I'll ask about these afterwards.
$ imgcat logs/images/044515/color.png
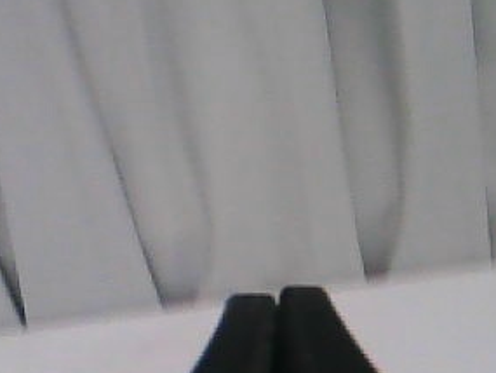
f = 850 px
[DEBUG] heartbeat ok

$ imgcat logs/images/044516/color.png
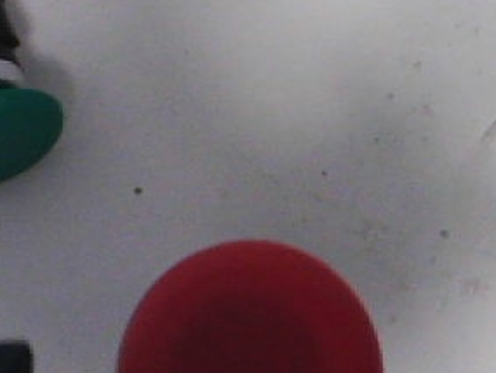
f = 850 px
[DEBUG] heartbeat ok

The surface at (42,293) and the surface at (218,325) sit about 8 cm from each other.
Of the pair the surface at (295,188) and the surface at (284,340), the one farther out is the surface at (295,188).
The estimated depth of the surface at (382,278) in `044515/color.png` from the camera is 69 cm.
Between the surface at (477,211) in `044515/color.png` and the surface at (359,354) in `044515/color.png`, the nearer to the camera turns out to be the surface at (359,354) in `044515/color.png`.
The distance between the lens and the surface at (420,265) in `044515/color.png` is 68 cm.
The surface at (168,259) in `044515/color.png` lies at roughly 68 cm from the camera.
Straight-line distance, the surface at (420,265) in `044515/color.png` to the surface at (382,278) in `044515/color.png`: 3 cm.
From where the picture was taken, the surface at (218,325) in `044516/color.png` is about 13 cm away.
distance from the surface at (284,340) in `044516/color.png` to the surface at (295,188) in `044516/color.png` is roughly 8 cm
